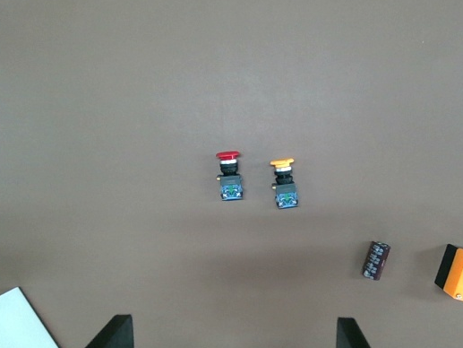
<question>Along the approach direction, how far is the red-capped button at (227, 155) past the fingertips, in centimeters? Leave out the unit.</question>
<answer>40.4</answer>
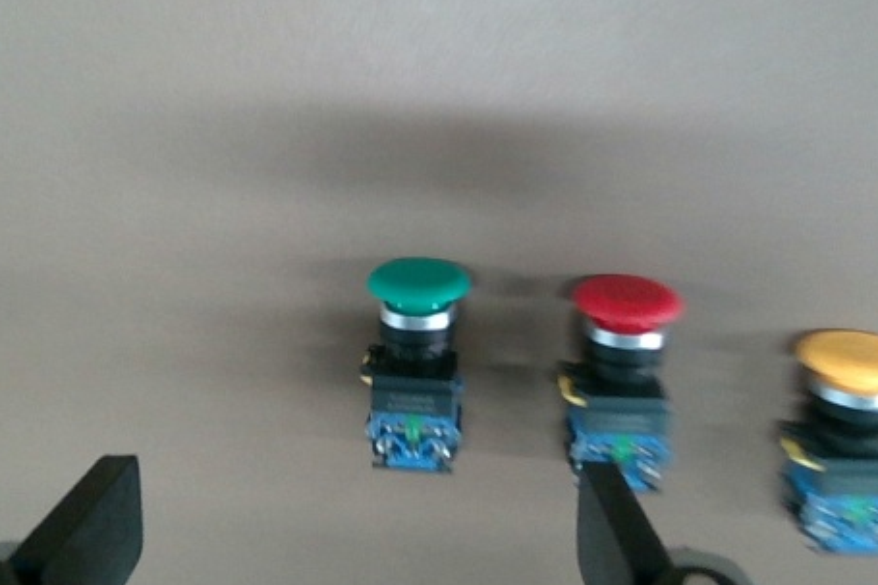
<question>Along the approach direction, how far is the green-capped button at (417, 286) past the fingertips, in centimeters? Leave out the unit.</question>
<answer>11.6</answer>
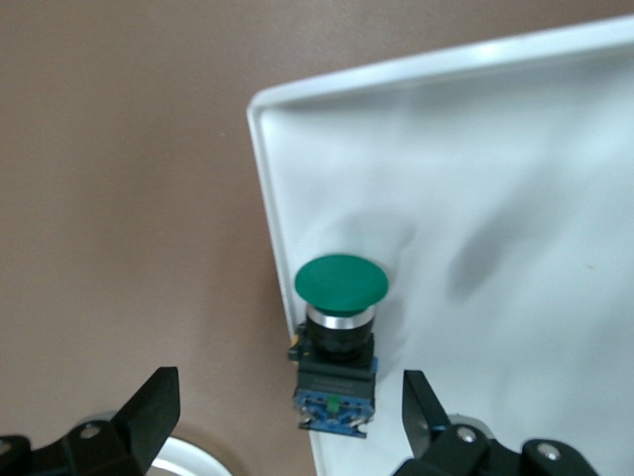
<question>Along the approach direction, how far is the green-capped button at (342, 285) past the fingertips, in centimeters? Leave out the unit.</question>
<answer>5.3</answer>
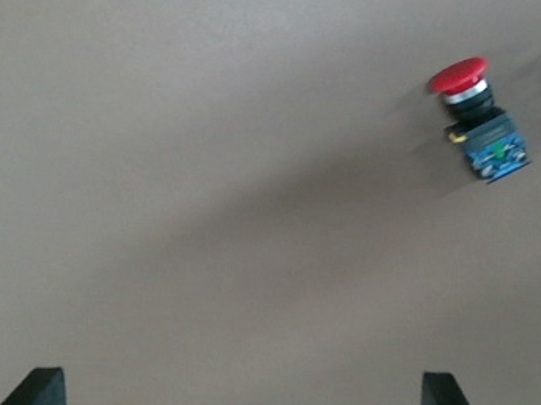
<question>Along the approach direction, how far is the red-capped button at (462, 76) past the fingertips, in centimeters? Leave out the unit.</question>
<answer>23.8</answer>
